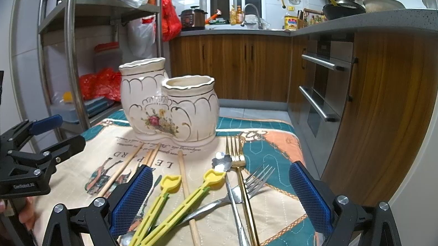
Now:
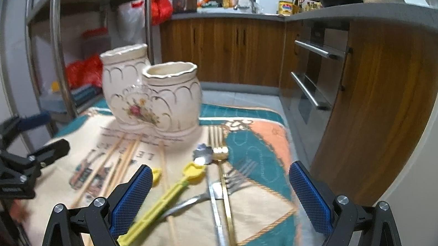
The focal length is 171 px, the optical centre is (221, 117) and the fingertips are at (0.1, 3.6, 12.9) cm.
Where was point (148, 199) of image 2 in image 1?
[169, 204]
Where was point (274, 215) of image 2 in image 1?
[293, 216]
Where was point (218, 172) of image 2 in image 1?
[237, 178]
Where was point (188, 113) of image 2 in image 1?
[207, 124]
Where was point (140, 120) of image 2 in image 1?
[158, 130]
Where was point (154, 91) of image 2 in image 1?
[174, 101]
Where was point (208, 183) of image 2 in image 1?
[228, 189]
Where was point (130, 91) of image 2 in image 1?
[150, 101]
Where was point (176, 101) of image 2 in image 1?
[196, 112]
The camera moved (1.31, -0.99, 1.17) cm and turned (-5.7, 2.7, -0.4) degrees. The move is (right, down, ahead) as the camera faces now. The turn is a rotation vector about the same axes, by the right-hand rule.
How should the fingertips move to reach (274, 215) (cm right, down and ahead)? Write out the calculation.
Same point in image 1: (293, 216)
Lens distortion: too large to triangulate
Estimated depth ≈ 14.0 cm
Right of the camera ≈ 5.1 cm
Down from the camera ≈ 9.4 cm
Offset = (right, down, depth) - fingertips = (5.1, 9.4, 14.0) - (0.1, 3.6, 12.9) = (5.0, 5.8, 1.1) cm
Between the fingers? no
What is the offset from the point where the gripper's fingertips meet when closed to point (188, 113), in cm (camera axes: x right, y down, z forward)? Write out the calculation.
Same point in image 1: (207, 124)
Lens distortion: small
Corrected for the turn = (207, 124) rotated by (5.7, -2.7, 0.4) degrees = (199, 107)
Shift in x = 199 - 188 = 11 px
Pixels from centre = 199 - 221 = -22 px
Depth = (focal length · move right - pixels from centre · move ahead) / shift = (171 · 1.31 - (-22) · 1.17) / 11 = (224.01 - (-25.74)) / 11 = 249.75 / 11 = 22.7 cm
Right of the camera = (x - centre x) · depth / focal length = (188 - 221) · 22.7 / 171 = -4.4 cm
Down from the camera = (y - centre y) · depth / focal length = (113 - 117) · 22.7 / 171 = -0.5 cm
Offset = (right, down, depth) - fingertips = (-4.4, -0.5, 22.7) - (0.1, 3.6, 12.9) = (-4.5, -4.1, 9.8) cm
Between the fingers? no
